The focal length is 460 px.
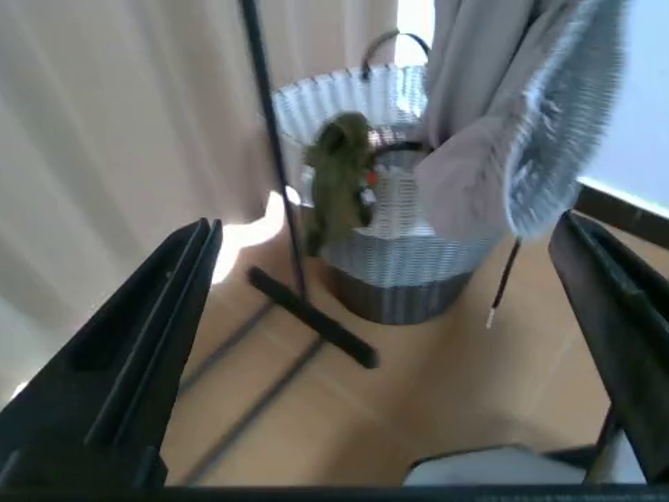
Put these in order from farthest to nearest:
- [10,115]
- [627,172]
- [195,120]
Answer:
1. [627,172]
2. [195,120]
3. [10,115]

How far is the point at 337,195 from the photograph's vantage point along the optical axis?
27.61 inches

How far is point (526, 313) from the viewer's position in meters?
1.046

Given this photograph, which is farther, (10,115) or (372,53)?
(372,53)

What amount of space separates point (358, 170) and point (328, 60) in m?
0.457

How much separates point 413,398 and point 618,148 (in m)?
0.855

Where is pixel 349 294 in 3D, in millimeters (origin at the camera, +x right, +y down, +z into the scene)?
(32, 98, 1009)

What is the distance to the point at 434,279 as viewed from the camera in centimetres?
88.4

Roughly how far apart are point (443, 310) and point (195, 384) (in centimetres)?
57.0

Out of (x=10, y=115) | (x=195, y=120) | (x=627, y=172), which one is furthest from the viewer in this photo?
(x=627, y=172)

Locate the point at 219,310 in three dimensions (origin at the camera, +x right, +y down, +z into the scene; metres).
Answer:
(-0.274, 0.141, 1.083)

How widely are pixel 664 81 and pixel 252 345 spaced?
44.32 inches

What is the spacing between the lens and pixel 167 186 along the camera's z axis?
906mm

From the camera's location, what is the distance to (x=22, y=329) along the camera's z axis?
842 mm

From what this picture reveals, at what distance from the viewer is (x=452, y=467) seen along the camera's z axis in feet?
1.906

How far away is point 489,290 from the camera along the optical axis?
1.089 metres

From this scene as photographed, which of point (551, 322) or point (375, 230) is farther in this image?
point (551, 322)

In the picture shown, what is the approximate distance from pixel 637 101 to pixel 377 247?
79.0cm

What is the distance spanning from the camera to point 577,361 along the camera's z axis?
0.956 metres

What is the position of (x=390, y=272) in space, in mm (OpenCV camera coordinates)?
(109, 42, 881)

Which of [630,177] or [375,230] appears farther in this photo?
[630,177]

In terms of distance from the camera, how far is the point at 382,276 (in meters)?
0.893

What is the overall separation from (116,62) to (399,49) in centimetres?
69.1
